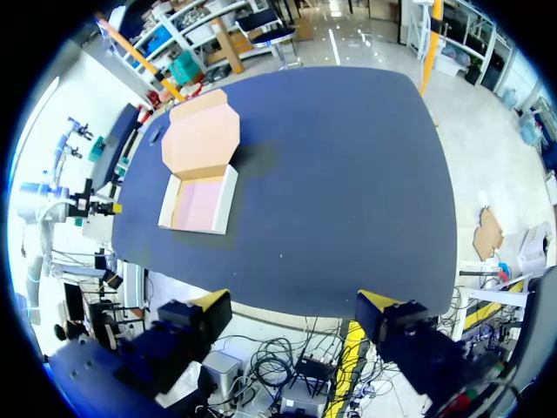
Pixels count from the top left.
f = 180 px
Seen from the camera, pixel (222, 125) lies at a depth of 12.6 inches.
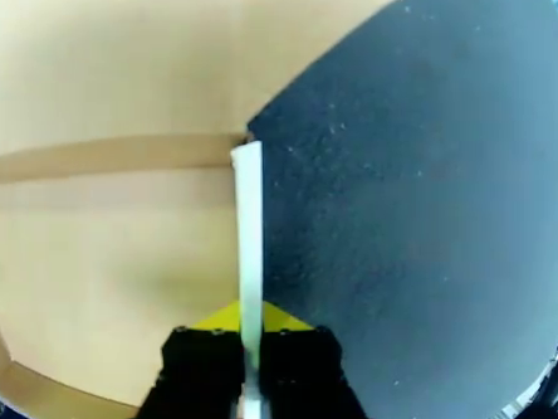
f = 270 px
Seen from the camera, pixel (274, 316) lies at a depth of 3.2 inches.
